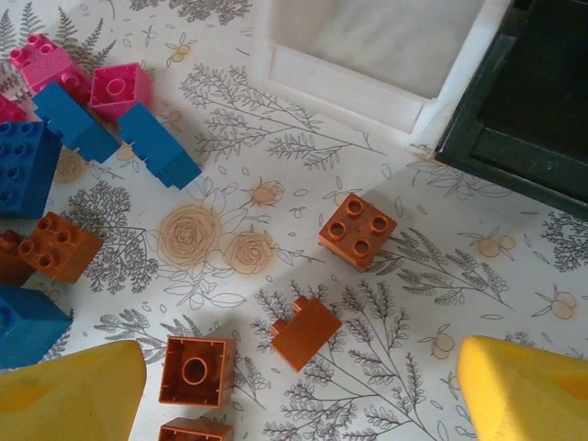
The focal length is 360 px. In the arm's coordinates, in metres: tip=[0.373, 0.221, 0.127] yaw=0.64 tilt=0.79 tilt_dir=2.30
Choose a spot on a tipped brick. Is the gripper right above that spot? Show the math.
Tipped brick: at (305, 333)
Where the gripper would land: (315, 354)
Offset right in the picture ≈ -0.004 m
Offset up in the picture ≈ 0.009 m
Picture right, in the arm's axes = (cos(yaw), sin(yaw)) = (cos(0.64), sin(0.64)) = (0.802, 0.597)
Picture up, in the arm's axes = (-sin(yaw), cos(yaw)) = (-0.597, 0.802)
Move = offset right × picture right + offset up × picture up = -0.004 × (0.802, 0.597) + 0.009 × (-0.597, 0.802) = (-0.009, 0.005) m
New position = tip + move = (0.373, 0.221) + (-0.009, 0.005) = (0.364, 0.226) m
Distance to move = √((-0.009)² + 0.005²) = 0.010 m
Lined up (within 0.02 m)? 0.010 < 0.02, so yes
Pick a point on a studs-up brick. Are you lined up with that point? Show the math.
Studs-up brick: at (358, 230)
Where the gripper would land: (315, 354)
Offset right in the picture ≈ 0.026 m
Offset up in the picture ≈ 0.063 m
Picture right, in the arm's axes = (cos(yaw), sin(yaw)) = (cos(0.64), sin(0.64)) = (0.802, 0.597)
Picture up, in the arm's axes = (-sin(yaw), cos(yaw)) = (-0.597, 0.802)
Move = offset right × picture right + offset up × picture up = 0.026 × (0.802, 0.597) + 0.063 × (-0.597, 0.802) = (-0.017, 0.066) m
New position = tip + move = (0.373, 0.221) + (-0.017, 0.066) = (0.356, 0.287) m
Distance to move = √((-0.017)² + 0.066²) = 0.068 m
Lined up (within 0.02 m)? 0.068 ≥ 0.02, so no
